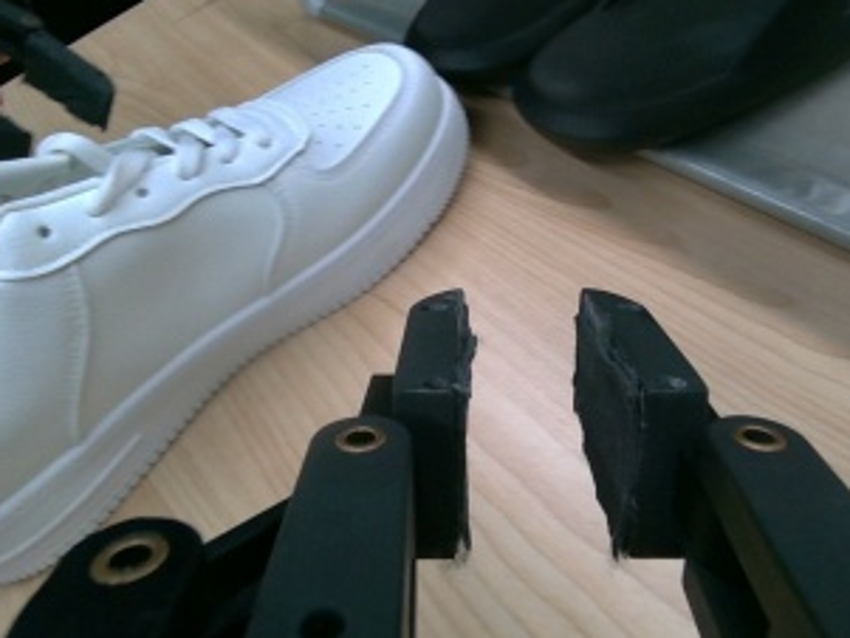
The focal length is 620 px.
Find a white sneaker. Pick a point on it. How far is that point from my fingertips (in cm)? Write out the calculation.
Where the fingertips would meet: at (521, 346), depth ≈ 11.2 cm
White sneaker: at (131, 258), depth ≈ 19.7 cm
Ahead = object depth - fingertip depth = 19.7 - 11.2 = 8.5 cm
Right of the fingertips ≈ -11.9 cm
Down from the fingertips ≈ -2.3 cm
Total distance = sqrt(ahead^2 + right^2 + down^2) = sqrt(8.5^2 + (-11.9)^2 + (-2.3)^2) = 14.8 cm
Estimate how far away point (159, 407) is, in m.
0.229
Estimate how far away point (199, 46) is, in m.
0.442
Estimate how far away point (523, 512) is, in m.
0.199
